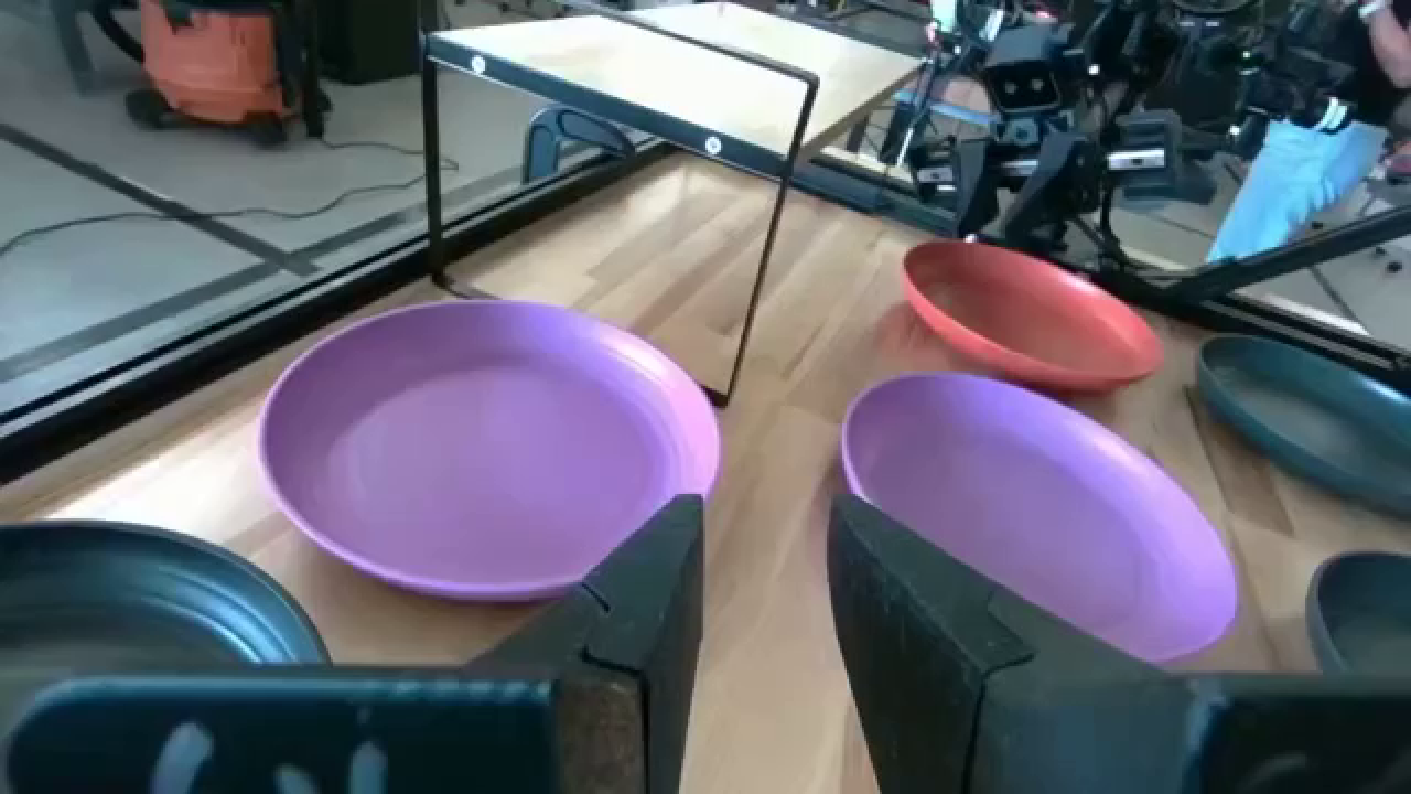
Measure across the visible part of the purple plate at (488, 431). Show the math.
Real size ≈ 18.9 cm
Edge pixels: (261, 449), (717, 449)
Apparent size = 717 - 261 = 456 px
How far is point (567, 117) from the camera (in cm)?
65.0
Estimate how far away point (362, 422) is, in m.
0.330
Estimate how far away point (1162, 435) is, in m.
0.484
